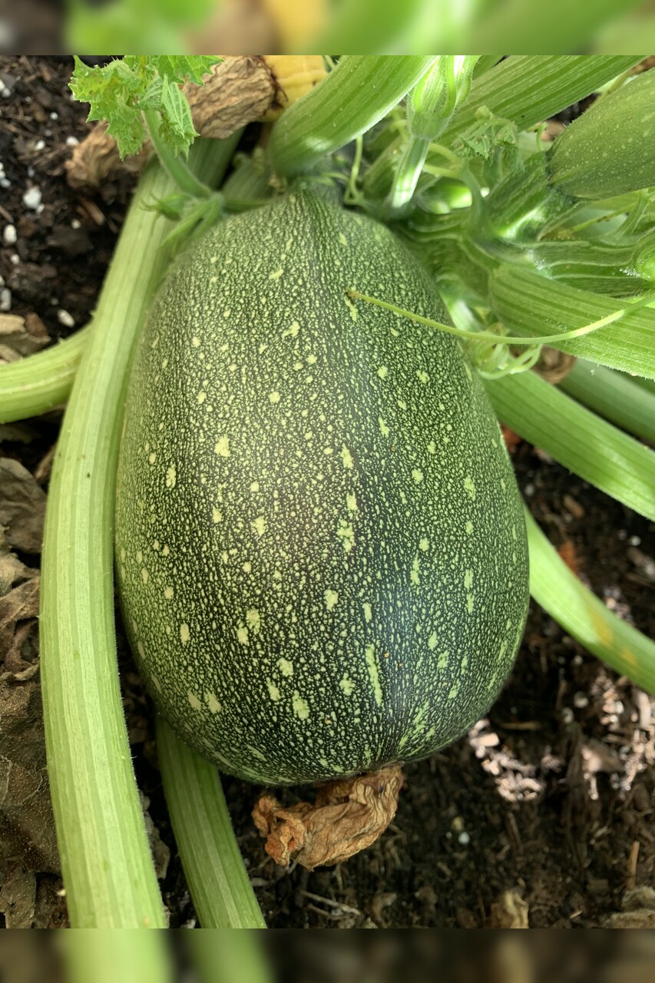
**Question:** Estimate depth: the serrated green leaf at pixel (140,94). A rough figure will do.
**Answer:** Approx. 0.41 m.

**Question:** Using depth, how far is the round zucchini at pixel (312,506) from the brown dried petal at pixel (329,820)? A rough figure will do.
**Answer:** Approx. 0.13 m.

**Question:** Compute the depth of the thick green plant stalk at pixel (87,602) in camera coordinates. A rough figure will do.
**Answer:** Approx. 0.44 m.

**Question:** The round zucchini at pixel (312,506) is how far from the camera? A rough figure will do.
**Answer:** Approx. 0.41 m.

